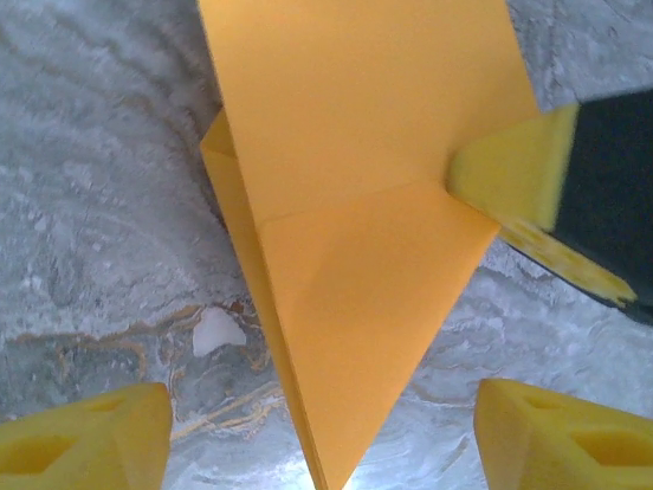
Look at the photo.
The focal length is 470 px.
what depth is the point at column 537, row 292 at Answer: 291 millimeters
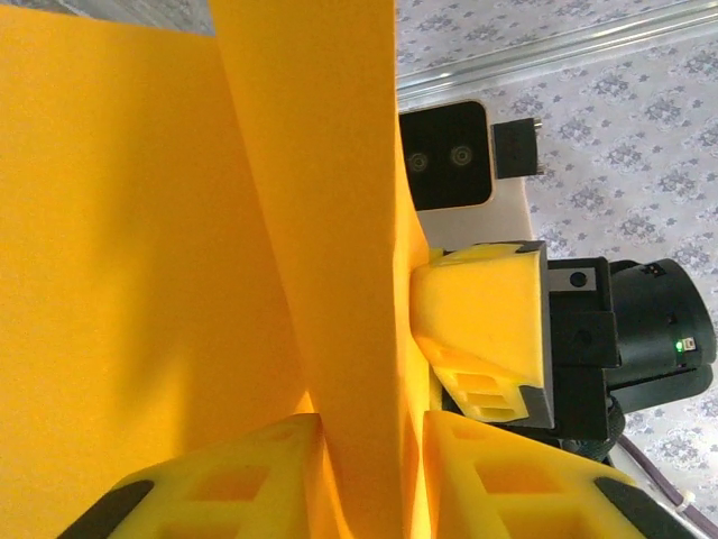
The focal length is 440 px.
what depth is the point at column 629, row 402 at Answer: 232 millimeters
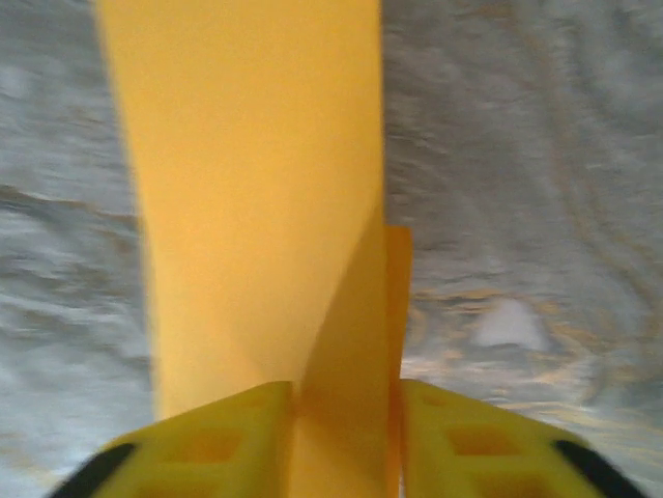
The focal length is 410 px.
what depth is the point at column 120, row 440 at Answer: 65 millimeters
